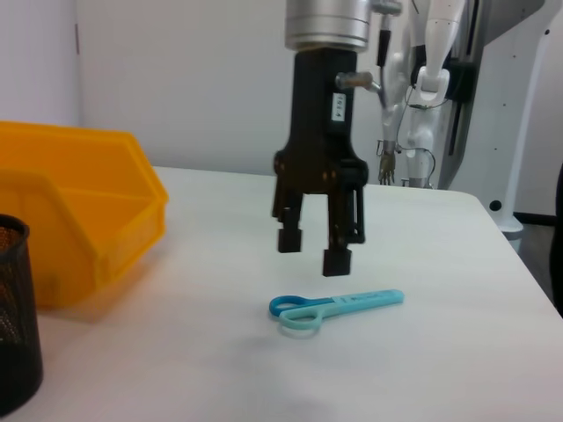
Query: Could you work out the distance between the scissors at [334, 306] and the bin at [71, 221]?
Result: 21.5 centimetres.
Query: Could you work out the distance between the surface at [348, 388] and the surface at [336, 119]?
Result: 18.0 centimetres.
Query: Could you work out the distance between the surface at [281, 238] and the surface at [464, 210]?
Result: 40.4 centimetres.
